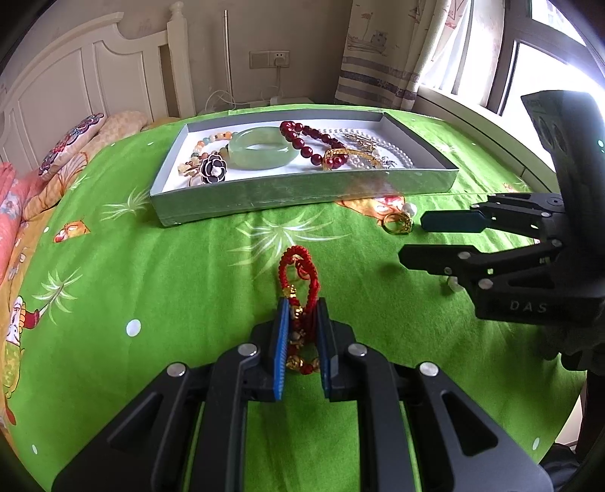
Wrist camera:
What's the spatial distance between the surface at 308,110 and the surface at 407,161?
[A] 3.5 centimeters [B] 7.3 centimeters [C] 1.7 centimeters [D] 15.0 centimeters
Answer: [D]
Camera-to-green cloth located at 170,272 range?
[A] 14.2 centimeters [B] 7.0 centimeters
Answer: [A]
how far is the surface at 175,135 from the green cloth located at 170,272 in real life
[A] 48.0 centimeters [B] 15.1 centimeters [C] 8.5 centimeters [D] 27.0 centimeters
Answer: [D]
distance camera the surface at 479,218
[A] 5.2 centimeters [B] 8.4 centimeters [C] 13.5 centimeters
Answer: [C]
Which one is deeper in the image, the surface at 481,156 or the surface at 308,110?
[A] the surface at 481,156 [B] the surface at 308,110
Answer: [A]
distance camera the surface at 134,119
[A] 23.9 centimeters [B] 66.9 centimeters [C] 40.0 centimeters
Answer: [B]
Depth of the surface at 121,128 from the viewer?
[A] 30.9 centimeters [B] 60.1 centimeters
Answer: [B]
Which is further into the scene, the surface at 175,135 or the surface at 407,161?
[A] the surface at 407,161 [B] the surface at 175,135
Answer: [B]
